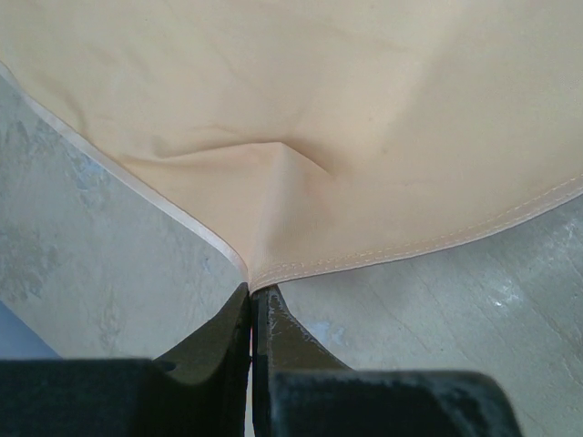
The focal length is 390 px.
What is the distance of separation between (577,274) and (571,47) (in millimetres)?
100

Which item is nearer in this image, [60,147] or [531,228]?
[531,228]

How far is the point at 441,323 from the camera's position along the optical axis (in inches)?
8.59

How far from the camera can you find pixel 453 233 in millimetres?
203

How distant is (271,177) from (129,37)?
128mm

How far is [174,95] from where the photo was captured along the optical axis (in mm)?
243

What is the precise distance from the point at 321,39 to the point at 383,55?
33mm

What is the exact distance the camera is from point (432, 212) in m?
0.206

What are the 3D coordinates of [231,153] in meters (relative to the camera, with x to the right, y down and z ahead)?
(-0.036, -0.040, 0.238)

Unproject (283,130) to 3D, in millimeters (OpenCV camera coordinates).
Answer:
(-5, -50, 223)

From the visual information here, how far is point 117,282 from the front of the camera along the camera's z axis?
316 mm

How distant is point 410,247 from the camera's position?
0.211 meters

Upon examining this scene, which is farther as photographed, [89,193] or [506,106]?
[89,193]

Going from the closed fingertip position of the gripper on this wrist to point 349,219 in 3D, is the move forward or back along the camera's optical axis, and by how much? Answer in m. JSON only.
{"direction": "forward", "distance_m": 0.070}

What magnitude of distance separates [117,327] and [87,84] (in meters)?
0.201

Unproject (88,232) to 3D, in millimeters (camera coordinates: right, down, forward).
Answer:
(-165, 12, 313)

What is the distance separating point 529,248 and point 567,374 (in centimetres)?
7.0

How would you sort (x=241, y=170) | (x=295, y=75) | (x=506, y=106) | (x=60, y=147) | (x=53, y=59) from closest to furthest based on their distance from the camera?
(x=506, y=106), (x=295, y=75), (x=241, y=170), (x=53, y=59), (x=60, y=147)

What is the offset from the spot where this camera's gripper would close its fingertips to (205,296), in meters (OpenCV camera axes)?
(-0.051, 0.030, 0.134)

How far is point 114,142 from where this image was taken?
0.874ft

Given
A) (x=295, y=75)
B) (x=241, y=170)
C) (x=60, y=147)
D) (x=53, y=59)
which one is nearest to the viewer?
(x=295, y=75)

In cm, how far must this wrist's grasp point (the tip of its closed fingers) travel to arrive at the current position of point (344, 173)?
9.6

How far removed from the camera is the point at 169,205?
0.261 metres

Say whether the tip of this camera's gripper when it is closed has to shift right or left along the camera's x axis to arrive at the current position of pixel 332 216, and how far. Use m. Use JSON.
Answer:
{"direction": "right", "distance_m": 0.035}

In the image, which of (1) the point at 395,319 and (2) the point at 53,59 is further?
(2) the point at 53,59

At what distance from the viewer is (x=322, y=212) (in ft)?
0.715

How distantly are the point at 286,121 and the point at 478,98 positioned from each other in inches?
3.83
